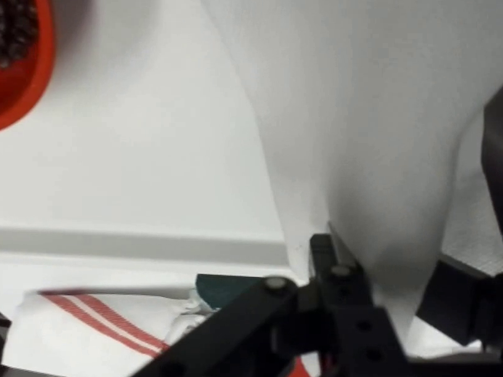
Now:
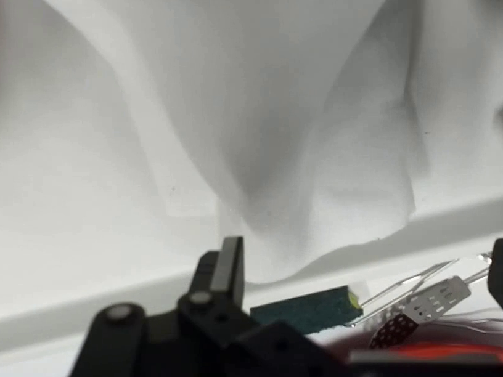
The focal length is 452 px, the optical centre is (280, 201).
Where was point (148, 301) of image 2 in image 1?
[123, 246]
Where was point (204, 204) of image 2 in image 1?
[187, 188]
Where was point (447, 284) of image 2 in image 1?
hidden
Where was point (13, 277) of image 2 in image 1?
[29, 198]
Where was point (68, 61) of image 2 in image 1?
[128, 70]
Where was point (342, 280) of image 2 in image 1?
[268, 272]
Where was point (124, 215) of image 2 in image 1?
[128, 179]
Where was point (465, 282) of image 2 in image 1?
hidden
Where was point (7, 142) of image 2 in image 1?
[65, 106]
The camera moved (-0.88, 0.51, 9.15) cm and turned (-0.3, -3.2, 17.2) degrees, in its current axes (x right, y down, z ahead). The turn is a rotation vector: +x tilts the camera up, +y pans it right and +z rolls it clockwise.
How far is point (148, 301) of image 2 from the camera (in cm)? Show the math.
Match in image 1: (123, 246)
Lens distortion: small
With the camera's turn undone = (123, 246) rotated by (0.3, 3.2, -17.2) degrees = (170, 283)
Shift in x = 170 - 148 = 22 px
Pixels from centre = 170 - 280 = -110 px
Depth = (focal length * move right - pixels from centre * move ahead) / shift = (452 * (-0.88) - (-110) * 9.15) / 22 = (-397.76 - (-1006.5)) / 22 = 608.74 / 22 = 27.7 cm
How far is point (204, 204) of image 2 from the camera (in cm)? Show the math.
Match in image 1: (187, 188)
Lens distortion: small
With the camera's turn undone = (187, 188) rotated by (0.3, 3.2, -17.2) degrees = (213, 210)
Shift in x = 213 - 204 = 9 px, too small to triangulate
Depth ~ 24.2 cm
